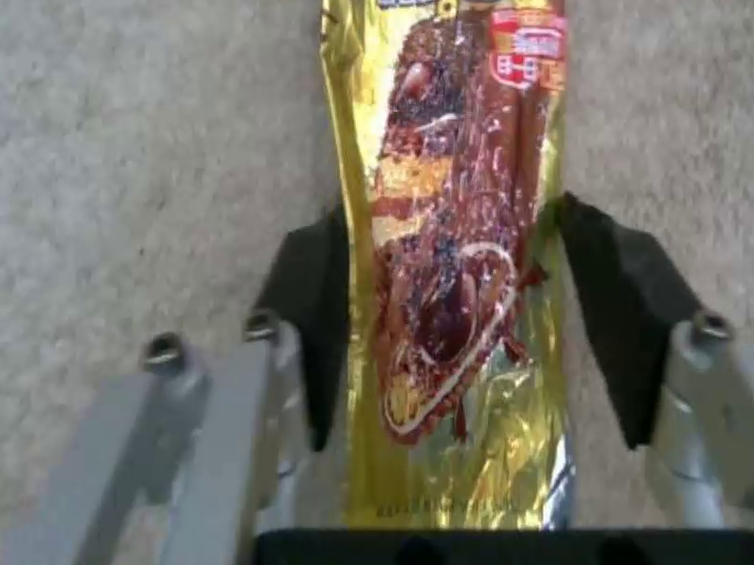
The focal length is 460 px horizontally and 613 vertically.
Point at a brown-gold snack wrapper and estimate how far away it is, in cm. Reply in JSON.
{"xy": [453, 176], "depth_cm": 12.1}
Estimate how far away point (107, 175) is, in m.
0.120
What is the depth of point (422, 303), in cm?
11.7
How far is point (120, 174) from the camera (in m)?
0.120
